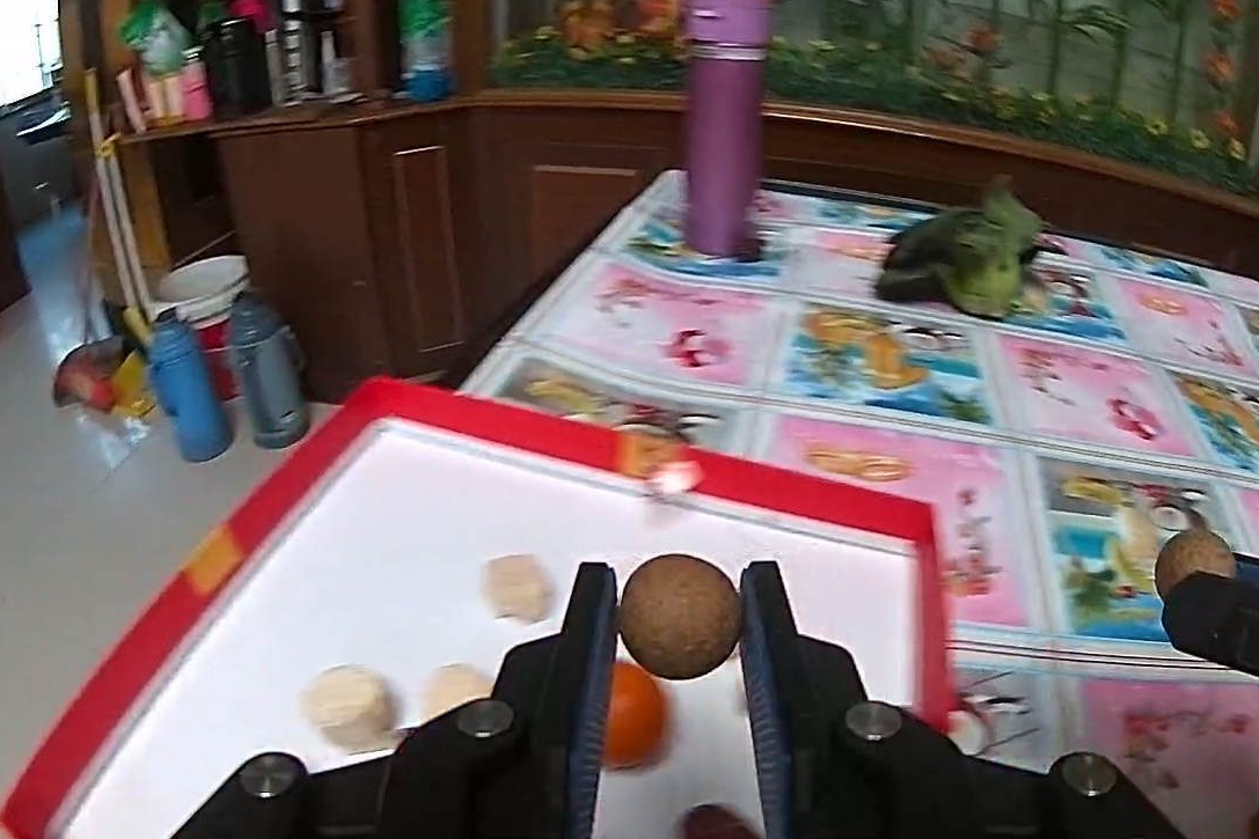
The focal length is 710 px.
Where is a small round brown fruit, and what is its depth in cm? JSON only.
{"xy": [682, 618], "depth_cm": 10.9}
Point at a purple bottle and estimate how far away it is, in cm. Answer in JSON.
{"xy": [727, 17], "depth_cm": 44.6}
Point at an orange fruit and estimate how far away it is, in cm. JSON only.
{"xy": [637, 703], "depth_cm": 18.2}
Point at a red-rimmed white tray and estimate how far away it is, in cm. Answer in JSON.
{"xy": [354, 556], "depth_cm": 25.1}
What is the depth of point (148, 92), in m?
1.26
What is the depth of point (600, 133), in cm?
129.0
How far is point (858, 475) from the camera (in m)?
0.33
